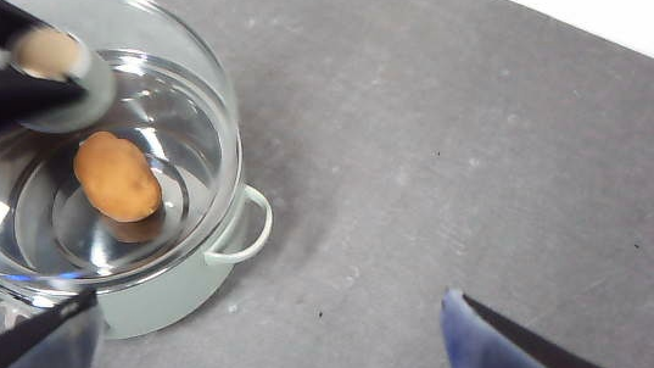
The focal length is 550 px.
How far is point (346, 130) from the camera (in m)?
0.640
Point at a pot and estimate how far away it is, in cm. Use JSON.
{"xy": [174, 308], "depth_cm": 46.7}
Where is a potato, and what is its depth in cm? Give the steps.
Position in the image: (117, 174)
Edges: (93, 135), (138, 220)
Size in pixels = √((138 - 93)² + (220 - 135)²) = 96 px
Actual size ≈ 8.8 cm
Distance from the camera = focal length · actual size / size in pixels = 550 · 8.8 / 96 = 50.4 cm
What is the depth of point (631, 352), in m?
0.524
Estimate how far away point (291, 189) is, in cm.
60.0
